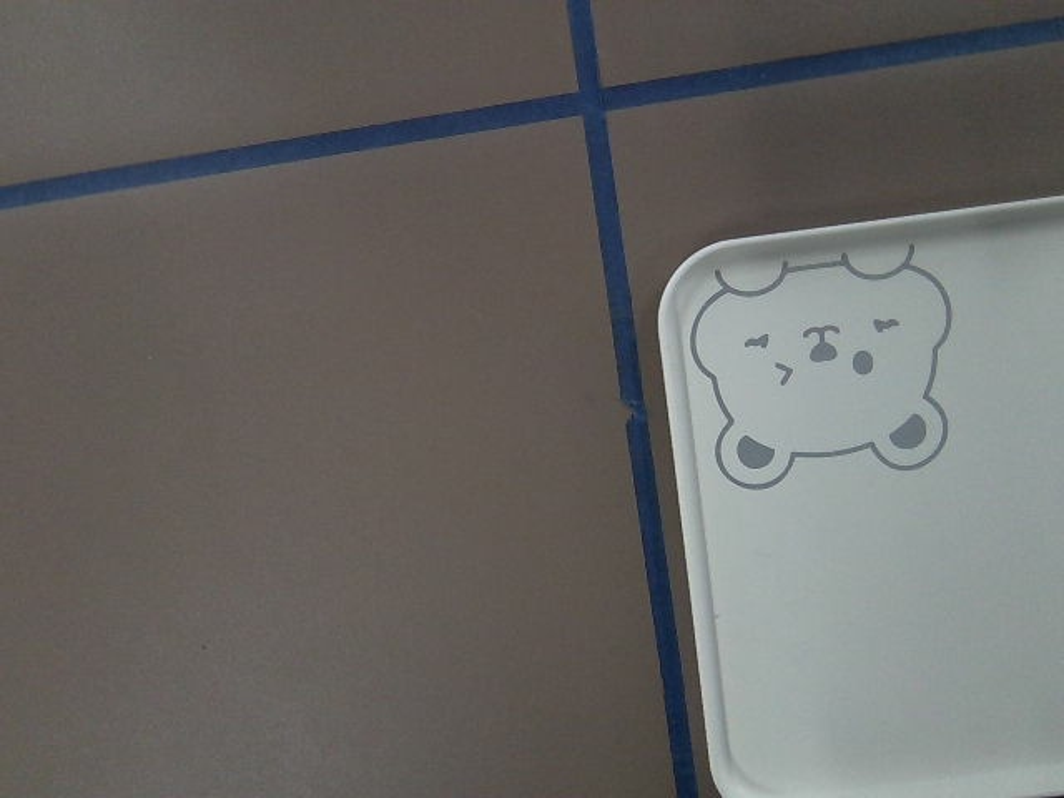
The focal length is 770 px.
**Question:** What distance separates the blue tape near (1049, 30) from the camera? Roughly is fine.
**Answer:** Roughly 325 millimeters.

